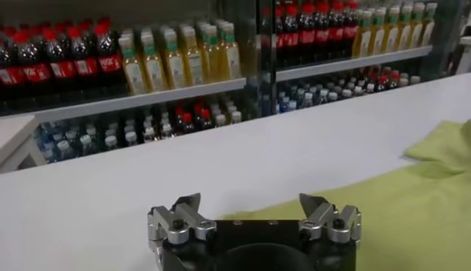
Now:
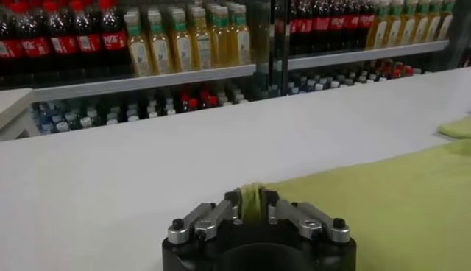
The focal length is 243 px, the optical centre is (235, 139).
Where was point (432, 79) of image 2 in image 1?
[404, 93]
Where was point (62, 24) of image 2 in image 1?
[60, 50]
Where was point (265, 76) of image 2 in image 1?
[255, 88]
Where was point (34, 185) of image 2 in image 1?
[40, 214]
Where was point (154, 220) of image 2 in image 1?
[144, 243]
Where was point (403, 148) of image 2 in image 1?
[365, 167]
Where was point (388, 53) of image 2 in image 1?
[374, 60]
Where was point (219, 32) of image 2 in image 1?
[209, 50]
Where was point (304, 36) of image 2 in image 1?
[291, 49]
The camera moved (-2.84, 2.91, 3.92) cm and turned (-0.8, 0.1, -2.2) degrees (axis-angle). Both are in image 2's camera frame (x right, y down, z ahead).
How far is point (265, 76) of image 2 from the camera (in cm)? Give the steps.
In image 1: (255, 88)
Lens distortion: small
With the camera's turn undone = (255, 88) rotated by (0.8, -0.1, 2.2) degrees = (257, 85)
Parallax in y = 85 - 76 = 9 px, too small to triangulate
Depth ≈ 87.5 cm
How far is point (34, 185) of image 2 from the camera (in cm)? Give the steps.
In image 1: (40, 214)
Lens distortion: small
With the camera's turn undone = (40, 214) rotated by (0.8, -0.1, 2.2) degrees = (37, 203)
Parallax in y = 203 - 185 = 18 px
Pixels from centre = 203 - 139 = 64 px
Depth = (focal length · move down - pixels from centre · move ahead) / parallax = (243 · 2.91 - 64 · 3.92) / 18 = (707.13 - 250.88) / 18 = 456.25 / 18 = 25.3 cm
